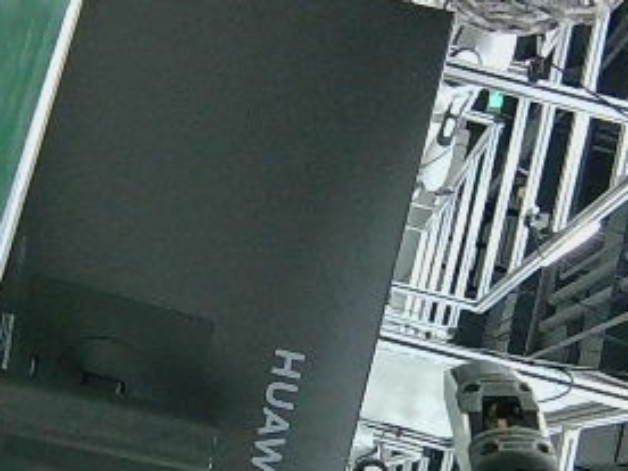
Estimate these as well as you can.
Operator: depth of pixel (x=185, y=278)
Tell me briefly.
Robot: 25.3 inches.
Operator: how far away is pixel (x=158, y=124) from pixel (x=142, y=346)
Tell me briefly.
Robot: ~5.4 inches
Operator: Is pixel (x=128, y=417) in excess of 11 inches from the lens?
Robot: yes
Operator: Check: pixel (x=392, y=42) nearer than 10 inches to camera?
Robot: no
